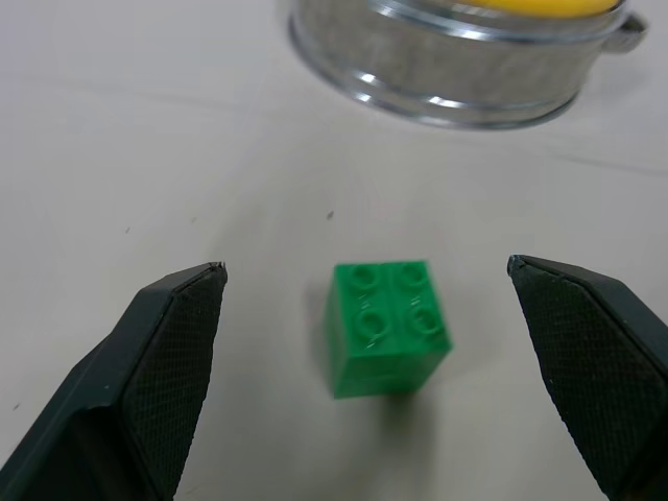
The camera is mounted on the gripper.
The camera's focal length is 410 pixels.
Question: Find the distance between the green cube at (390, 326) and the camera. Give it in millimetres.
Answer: Approximately 116mm.

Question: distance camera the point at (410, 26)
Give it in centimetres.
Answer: It's about 21cm away.

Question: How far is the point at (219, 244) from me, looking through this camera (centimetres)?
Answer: Looks like 17cm.

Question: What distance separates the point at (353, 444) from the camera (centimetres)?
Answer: I'd estimate 13cm.

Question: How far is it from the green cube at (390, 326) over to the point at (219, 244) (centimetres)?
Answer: Estimated: 9cm.

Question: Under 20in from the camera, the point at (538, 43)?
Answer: Yep

